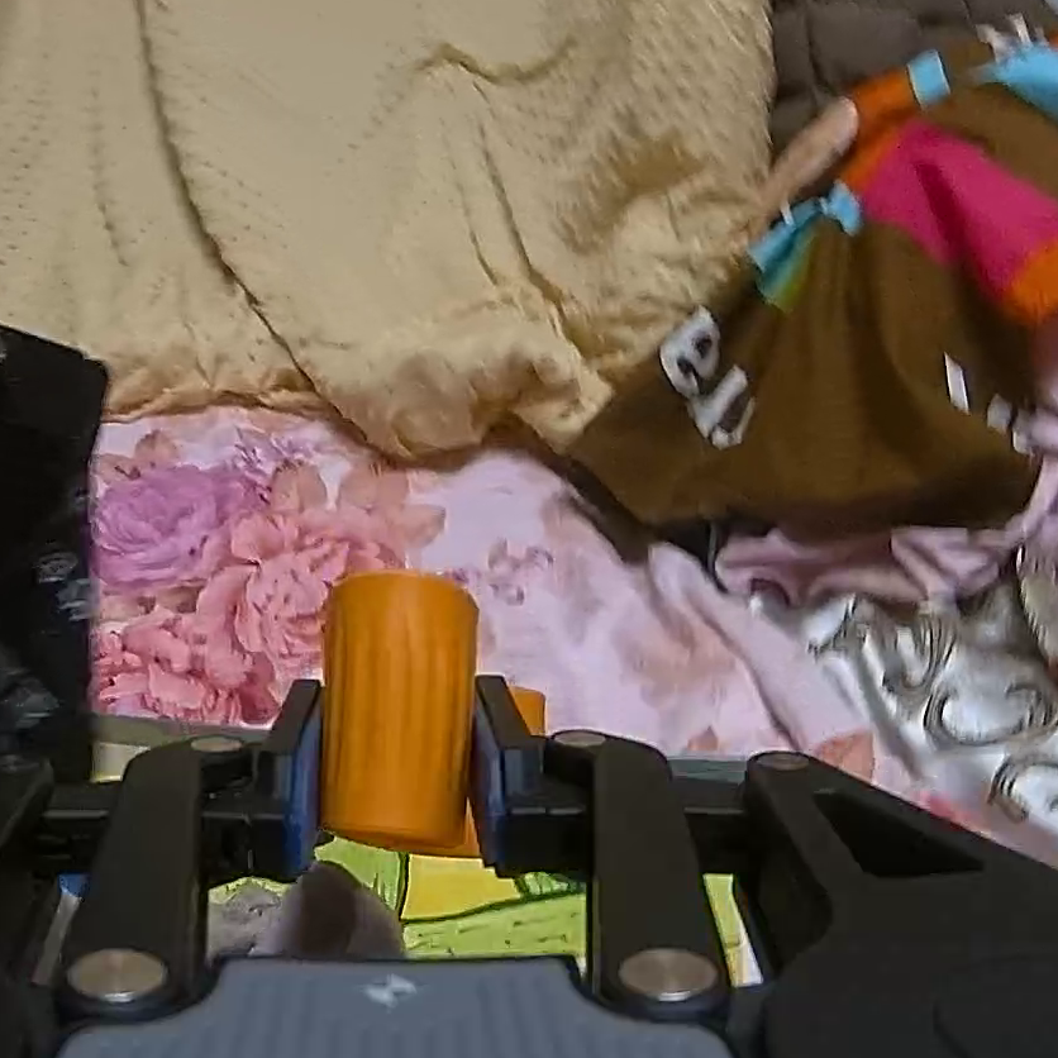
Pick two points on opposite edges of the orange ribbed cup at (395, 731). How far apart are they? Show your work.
Physical span ~ 3.8 cm
Opposite edges: (390, 847), (403, 572)
Apparent span = sqrt((403 - 390)**2 + (847 - 572)**2) = 275 px
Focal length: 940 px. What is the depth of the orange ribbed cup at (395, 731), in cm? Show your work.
Distance from the camera = focal length * physical span / apparent span = 940 * 3.8 / 275 = 13.0 cm
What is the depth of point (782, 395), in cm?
53.7
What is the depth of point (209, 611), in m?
0.60
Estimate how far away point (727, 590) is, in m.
0.54
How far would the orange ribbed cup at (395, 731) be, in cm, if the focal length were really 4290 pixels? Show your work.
Distance from the camera = focal length * physical span / apparent span = 4290 * 3.8 / 275 = 59.3 cm
